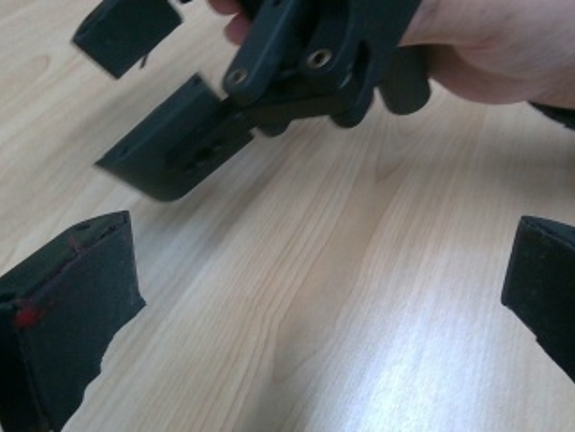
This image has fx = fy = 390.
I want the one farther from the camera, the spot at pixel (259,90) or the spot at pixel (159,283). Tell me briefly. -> The more distant is the spot at pixel (159,283).
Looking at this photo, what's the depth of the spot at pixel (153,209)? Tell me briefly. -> Depth: 196 mm.
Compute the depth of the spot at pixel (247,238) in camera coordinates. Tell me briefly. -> The camera is 196 mm from the spot at pixel (247,238).
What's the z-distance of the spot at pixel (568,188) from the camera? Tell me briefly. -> 255 mm, roughly.
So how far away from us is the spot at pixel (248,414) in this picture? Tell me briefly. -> The depth is 151 mm.
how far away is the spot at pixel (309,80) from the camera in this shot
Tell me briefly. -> That's 92 mm.
